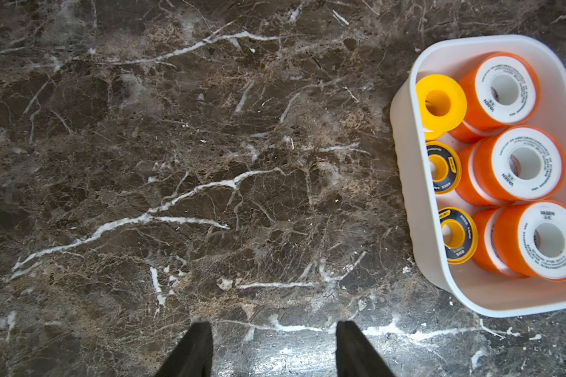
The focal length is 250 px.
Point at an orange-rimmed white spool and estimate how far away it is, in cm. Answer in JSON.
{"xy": [538, 234], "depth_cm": 25.9}
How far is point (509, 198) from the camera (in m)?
0.253
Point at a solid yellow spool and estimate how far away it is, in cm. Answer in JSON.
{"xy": [439, 93], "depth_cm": 26.7}
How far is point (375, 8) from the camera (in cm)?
32.5
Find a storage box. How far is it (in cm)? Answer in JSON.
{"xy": [498, 296], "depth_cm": 24.7}
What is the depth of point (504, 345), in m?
0.280
